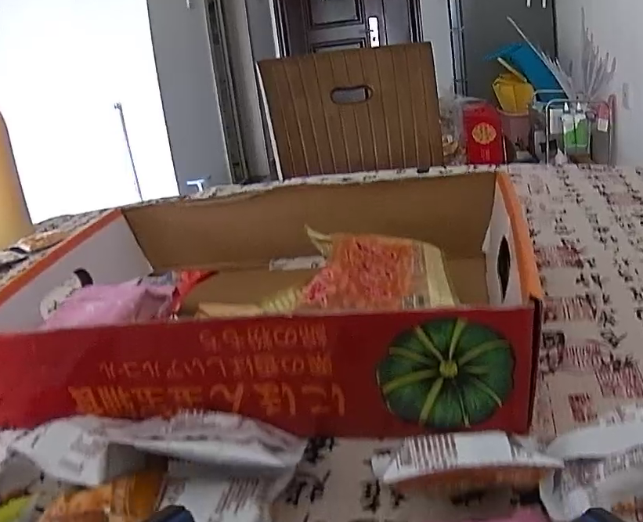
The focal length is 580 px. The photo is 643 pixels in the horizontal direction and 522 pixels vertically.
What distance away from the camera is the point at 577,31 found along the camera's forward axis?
2.284 m

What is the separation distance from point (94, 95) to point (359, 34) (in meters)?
2.477

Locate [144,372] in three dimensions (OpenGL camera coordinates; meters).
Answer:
(-0.086, -0.051, -0.268)

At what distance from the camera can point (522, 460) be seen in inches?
6.95

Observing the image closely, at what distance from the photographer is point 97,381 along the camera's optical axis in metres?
0.278

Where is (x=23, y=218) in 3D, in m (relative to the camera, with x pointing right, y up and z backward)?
(-0.437, 0.079, -0.782)

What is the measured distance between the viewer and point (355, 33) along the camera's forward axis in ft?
14.974

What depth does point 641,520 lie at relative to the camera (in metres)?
0.184

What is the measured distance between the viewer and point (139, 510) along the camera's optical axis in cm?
20.8

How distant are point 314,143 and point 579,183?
0.738 meters

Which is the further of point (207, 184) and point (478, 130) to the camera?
point (207, 184)

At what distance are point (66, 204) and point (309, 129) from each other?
7.486 ft

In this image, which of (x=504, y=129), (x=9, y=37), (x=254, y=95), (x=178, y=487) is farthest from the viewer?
(x=254, y=95)

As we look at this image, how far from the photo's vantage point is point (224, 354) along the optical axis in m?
0.254

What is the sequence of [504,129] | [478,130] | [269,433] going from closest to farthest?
[269,433] < [478,130] < [504,129]

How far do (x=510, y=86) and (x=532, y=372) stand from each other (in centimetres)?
261.6

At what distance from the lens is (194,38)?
320.3cm

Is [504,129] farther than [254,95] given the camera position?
No

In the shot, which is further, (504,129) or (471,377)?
(504,129)

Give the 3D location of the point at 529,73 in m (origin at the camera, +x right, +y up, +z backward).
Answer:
(0.923, 0.904, -2.502)

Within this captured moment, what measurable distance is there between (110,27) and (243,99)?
4.664ft

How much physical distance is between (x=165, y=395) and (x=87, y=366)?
4.5cm

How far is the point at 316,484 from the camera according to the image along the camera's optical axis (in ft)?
0.780
